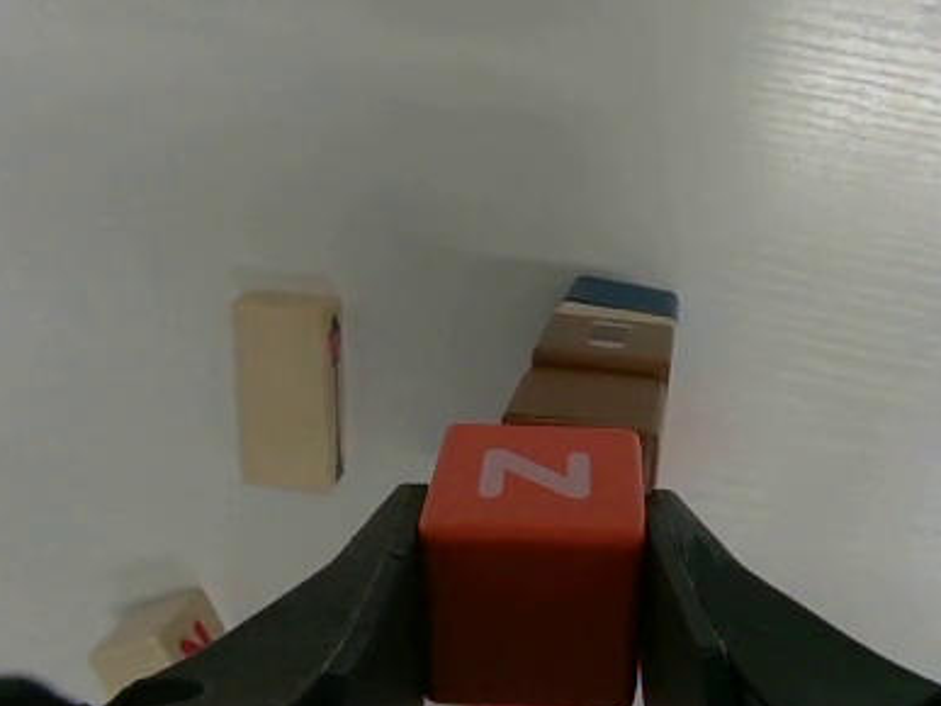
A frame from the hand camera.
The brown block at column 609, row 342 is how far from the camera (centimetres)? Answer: That's 21.5 cm.
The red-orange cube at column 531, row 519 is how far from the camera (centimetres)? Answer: That's 12.2 cm.
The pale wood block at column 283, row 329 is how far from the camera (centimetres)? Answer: That's 28.2 cm.
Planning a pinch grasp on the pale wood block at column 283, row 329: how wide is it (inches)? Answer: That'd be about 1.2 in.
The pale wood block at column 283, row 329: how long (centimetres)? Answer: It's about 6.1 cm long.
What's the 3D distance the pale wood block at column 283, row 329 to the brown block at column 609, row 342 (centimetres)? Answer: Best guess: 11.4 cm.
